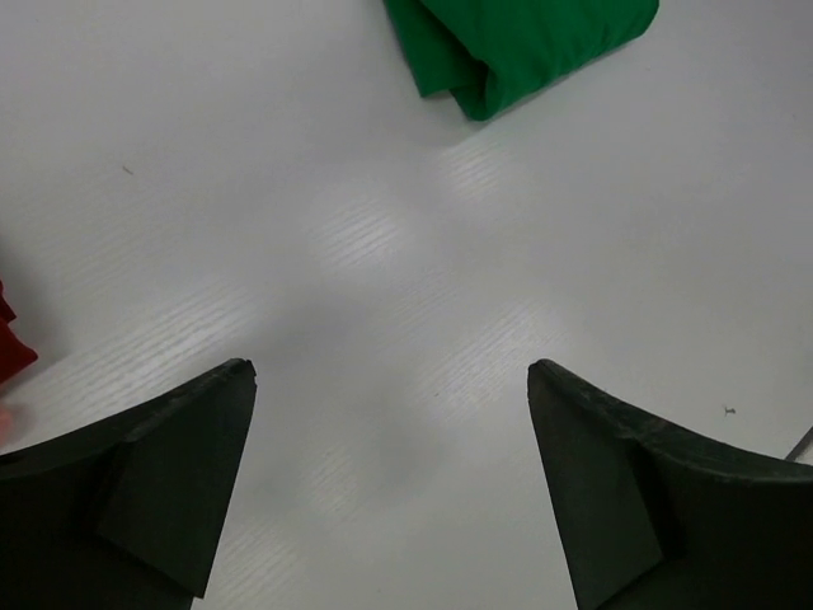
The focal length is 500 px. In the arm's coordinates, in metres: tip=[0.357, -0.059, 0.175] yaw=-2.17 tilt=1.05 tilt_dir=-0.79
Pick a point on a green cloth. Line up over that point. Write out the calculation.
Green cloth: pixel (489, 51)
Where the gripper would land: (320, 371)
Gap right in the image ≈ 0.092 m
Gap up in the image ≈ 0.193 m
Image right, in the arm's axes = (cos(yaw), sin(yaw)) = (cos(-2.17), sin(-2.17)) = (-0.564, -0.826)
Image up, in the arm's axes = (-sin(yaw), cos(yaw)) = (0.826, -0.564)
Move = gap right × image right + gap up × image up = 0.092 × (-0.564, -0.826) + 0.193 × (0.826, -0.564) = (0.108, -0.185) m
New position = tip + move = (0.357, -0.059) + (0.108, -0.185) = (0.465, -0.244) m
Length of the move = √(0.108² + (-0.185)²) = 0.214 m
Lined up already (within 0.02 m)? 0.214 ≥ 0.02, so no
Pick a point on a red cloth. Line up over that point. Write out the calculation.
Red cloth: pixel (15, 356)
Where the gripper would land: (320, 371)
Gap right in the image ≈ -0.145 m
Gap up in the image ≈ 0.008 m
Image right, in the arm's axes = (cos(yaw), sin(yaw)) = (cos(-2.17), sin(-2.17)) = (-0.564, -0.826)
Image up, in the arm's axes = (-sin(yaw), cos(yaw)) = (0.826, -0.564)
Move = gap right × image right + gap up × image up = -0.145 × (-0.564, -0.826) + 0.008 × (0.826, -0.564) = (0.088, 0.115) m
New position = tip + move = (0.357, -0.059) + (0.088, 0.115) = (0.445, 0.056) m
Length of the move = √(0.088² + 0.115²) = 0.145 m
Lined up already (within 0.02 m)? 0.145 ≥ 0.02, so no
